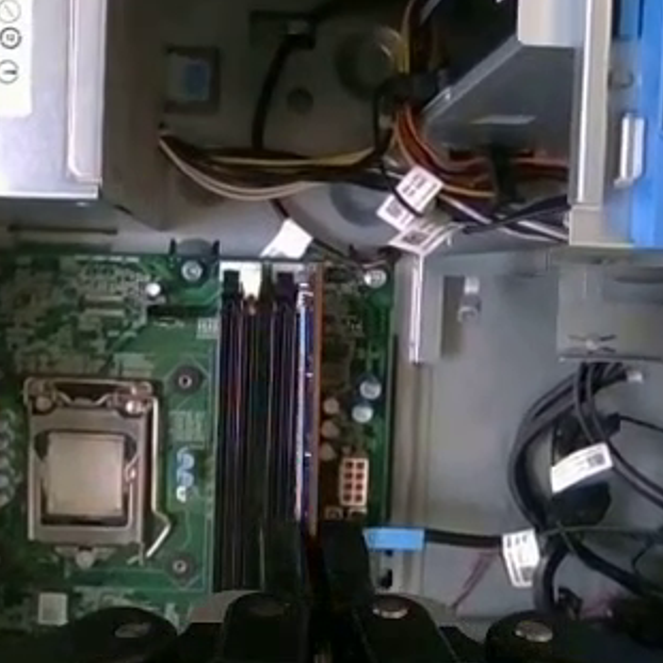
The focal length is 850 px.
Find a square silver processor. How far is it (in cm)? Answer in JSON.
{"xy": [90, 429], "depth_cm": 33.2}
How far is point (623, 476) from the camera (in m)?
0.321
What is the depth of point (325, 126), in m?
0.340
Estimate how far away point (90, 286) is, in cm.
33.4
